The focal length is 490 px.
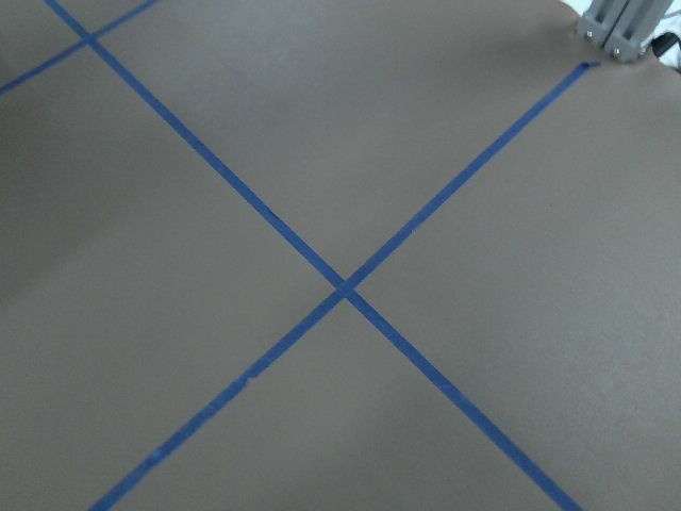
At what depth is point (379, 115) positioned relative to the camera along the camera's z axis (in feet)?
1.578

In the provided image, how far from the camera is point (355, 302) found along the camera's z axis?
0.399m

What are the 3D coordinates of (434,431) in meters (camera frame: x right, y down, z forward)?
(0.067, 0.129, 0.357)

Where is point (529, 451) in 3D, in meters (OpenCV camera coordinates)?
(0.133, 0.141, 0.350)

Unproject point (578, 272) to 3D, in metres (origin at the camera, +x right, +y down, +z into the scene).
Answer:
(0.196, 0.015, 0.408)

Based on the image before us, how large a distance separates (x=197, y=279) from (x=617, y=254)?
1.160 feet

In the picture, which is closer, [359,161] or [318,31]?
[359,161]

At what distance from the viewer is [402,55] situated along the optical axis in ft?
1.684

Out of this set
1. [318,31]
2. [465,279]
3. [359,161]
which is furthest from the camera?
[318,31]

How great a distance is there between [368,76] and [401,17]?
0.303 ft

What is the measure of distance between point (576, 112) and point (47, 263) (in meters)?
0.504

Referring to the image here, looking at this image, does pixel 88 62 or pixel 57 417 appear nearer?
pixel 57 417

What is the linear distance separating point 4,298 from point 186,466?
0.692 feet

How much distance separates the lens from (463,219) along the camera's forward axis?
0.430 metres

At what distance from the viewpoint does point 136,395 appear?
370 mm

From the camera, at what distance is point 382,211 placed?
1.428 feet

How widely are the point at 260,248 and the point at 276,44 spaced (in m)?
0.242

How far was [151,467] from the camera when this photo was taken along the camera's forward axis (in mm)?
349

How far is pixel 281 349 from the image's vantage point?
384 millimetres

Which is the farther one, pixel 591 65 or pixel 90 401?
pixel 591 65

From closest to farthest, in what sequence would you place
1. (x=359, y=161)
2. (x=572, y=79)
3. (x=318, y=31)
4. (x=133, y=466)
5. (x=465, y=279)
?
(x=133, y=466) → (x=465, y=279) → (x=359, y=161) → (x=572, y=79) → (x=318, y=31)

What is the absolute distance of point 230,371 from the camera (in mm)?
377

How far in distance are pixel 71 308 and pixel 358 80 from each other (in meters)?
0.338
